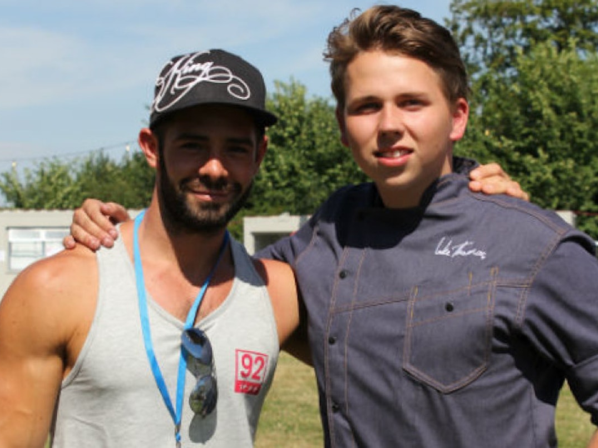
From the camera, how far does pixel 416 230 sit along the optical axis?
2706 millimetres

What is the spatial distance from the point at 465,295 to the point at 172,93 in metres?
1.06

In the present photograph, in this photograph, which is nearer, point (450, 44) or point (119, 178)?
point (450, 44)

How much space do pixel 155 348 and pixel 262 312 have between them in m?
0.40

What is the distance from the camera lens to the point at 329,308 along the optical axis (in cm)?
281

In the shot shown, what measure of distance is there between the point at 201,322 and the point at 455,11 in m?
39.9

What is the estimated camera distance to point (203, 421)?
2668 millimetres

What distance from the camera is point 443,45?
264cm

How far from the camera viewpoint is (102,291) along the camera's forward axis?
2.65m

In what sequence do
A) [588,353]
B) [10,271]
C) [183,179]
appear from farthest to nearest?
[10,271] → [183,179] → [588,353]

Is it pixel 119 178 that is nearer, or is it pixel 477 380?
pixel 477 380

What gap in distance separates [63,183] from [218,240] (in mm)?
44455

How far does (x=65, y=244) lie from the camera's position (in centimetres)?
288

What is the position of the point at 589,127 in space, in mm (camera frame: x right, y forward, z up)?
(9078, 28450, 3030)

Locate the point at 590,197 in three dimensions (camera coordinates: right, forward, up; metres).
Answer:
(9.00, 28.14, 0.83)

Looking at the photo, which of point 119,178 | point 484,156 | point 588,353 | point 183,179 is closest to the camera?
point 588,353

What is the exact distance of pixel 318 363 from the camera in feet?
9.31

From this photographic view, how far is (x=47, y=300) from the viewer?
2598 mm

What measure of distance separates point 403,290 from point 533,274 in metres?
0.39

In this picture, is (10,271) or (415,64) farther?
(10,271)

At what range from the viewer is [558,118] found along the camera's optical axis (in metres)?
28.9

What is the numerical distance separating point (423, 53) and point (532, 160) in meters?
26.4

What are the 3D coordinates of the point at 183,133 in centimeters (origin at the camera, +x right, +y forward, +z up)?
(-36, 279, 28)
